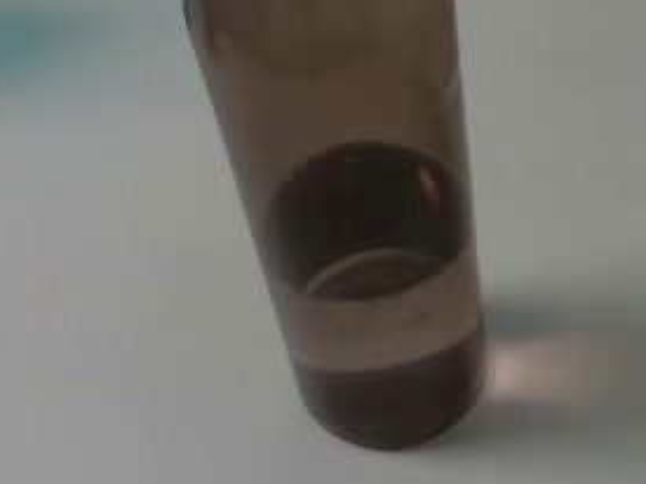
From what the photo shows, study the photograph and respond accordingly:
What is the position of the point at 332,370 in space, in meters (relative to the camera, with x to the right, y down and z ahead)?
(0.003, 0.036, 0.410)

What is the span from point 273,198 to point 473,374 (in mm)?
109

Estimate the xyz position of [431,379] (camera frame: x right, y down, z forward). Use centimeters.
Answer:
(3.1, 4.0, 41.5)

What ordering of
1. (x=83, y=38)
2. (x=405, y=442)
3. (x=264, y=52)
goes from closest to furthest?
1. (x=264, y=52)
2. (x=405, y=442)
3. (x=83, y=38)

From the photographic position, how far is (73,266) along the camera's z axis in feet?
1.714

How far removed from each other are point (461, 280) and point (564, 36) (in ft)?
0.673

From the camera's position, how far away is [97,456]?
459 millimetres

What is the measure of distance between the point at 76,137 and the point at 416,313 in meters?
0.224

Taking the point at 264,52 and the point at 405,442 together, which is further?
the point at 405,442

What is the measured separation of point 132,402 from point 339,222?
14.4 centimetres

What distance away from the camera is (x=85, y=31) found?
1.997 feet

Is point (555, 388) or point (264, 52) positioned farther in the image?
point (555, 388)

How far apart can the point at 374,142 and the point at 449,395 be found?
11.6cm

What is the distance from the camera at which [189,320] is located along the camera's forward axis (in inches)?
19.45

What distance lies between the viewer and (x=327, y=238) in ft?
1.189

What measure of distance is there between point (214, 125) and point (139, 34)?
2.66 inches

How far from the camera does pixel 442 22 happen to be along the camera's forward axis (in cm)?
33.2

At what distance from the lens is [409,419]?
1.400 ft

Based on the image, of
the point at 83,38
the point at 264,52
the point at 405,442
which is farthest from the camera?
the point at 83,38

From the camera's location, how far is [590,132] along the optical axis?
1.739 feet

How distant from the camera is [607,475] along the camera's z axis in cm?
41.8

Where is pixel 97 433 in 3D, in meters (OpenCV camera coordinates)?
(-0.070, 0.060, 0.465)
